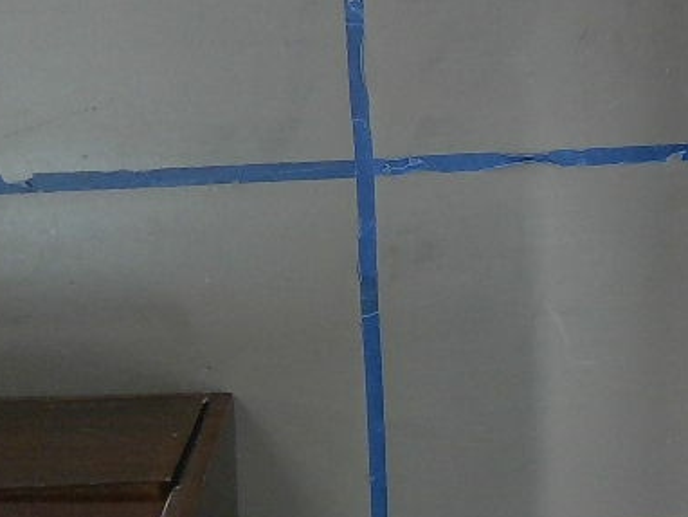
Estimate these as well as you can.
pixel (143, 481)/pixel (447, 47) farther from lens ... pixel (447, 47)
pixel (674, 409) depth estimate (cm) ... 49.4
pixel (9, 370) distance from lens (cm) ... 48.5
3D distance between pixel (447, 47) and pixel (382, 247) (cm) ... 11.6
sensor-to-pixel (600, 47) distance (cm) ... 44.7
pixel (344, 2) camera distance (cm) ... 44.2
